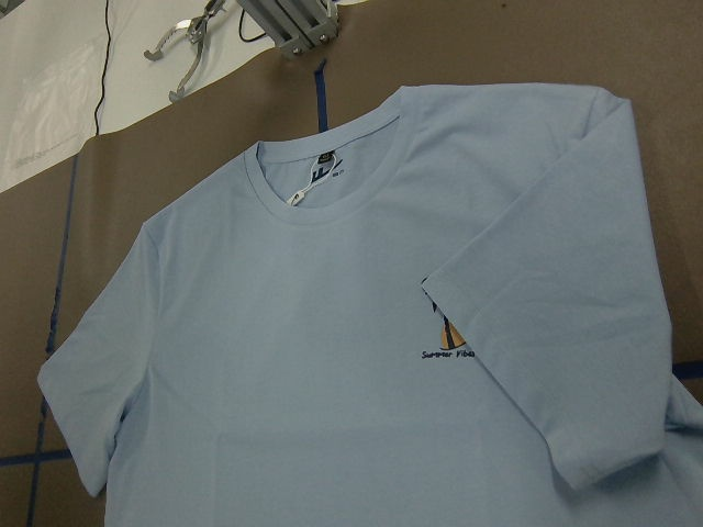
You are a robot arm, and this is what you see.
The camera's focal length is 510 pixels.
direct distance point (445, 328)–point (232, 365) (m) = 0.20
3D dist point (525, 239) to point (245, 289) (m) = 0.26
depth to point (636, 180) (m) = 0.34
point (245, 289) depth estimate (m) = 0.48
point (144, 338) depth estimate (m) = 0.53
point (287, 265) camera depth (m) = 0.47
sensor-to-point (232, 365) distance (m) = 0.47
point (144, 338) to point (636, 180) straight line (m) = 0.47
